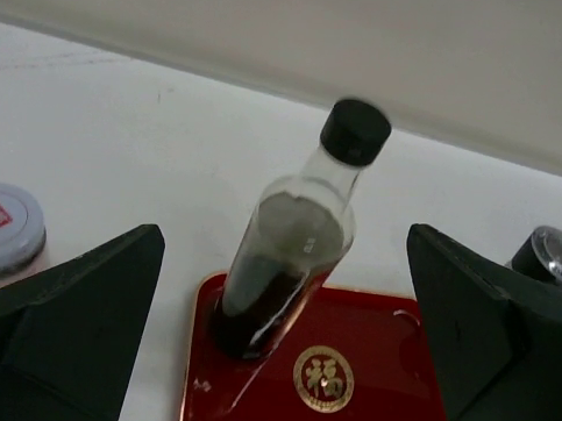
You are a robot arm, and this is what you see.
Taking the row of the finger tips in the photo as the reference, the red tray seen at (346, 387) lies below it.
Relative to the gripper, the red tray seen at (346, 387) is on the right.
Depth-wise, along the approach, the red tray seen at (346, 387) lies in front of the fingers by 31 millimetres.
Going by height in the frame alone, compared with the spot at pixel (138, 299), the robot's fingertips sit higher.
